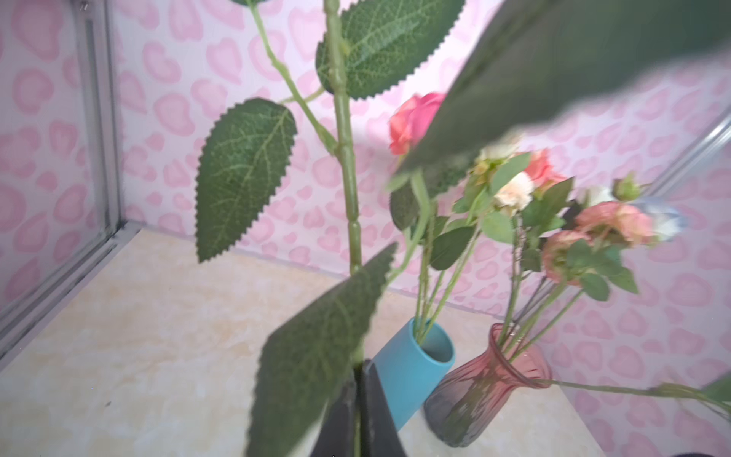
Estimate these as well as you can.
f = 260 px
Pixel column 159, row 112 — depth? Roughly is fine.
I'd estimate 47 centimeters.
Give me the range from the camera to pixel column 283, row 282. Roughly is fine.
Pixel column 283, row 282 sits about 60 centimeters away.
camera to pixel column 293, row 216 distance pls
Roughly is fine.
It's about 62 centimeters away.
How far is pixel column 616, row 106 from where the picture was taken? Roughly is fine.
Looks like 56 centimeters.
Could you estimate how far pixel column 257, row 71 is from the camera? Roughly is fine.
It's about 46 centimeters away.
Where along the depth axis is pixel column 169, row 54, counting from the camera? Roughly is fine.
Pixel column 169, row 54 sits about 43 centimeters away.
